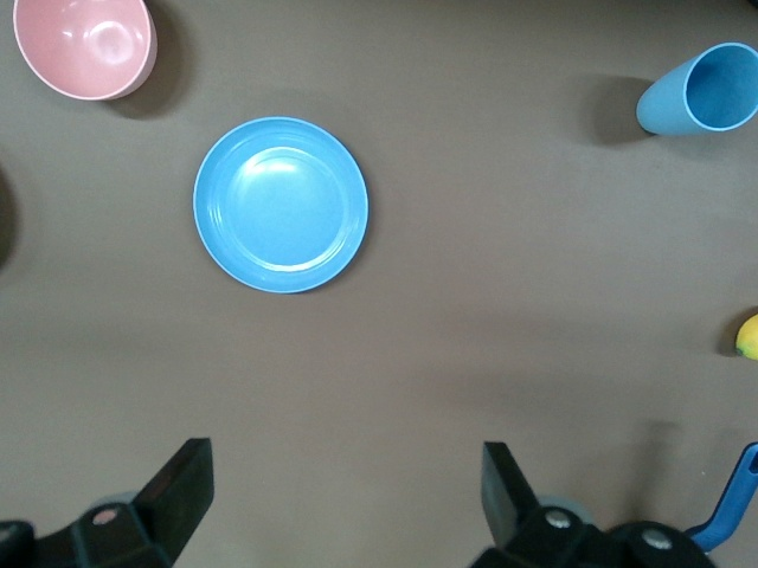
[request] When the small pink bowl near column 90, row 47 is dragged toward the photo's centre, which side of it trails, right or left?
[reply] left
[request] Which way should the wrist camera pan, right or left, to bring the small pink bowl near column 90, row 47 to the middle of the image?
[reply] left
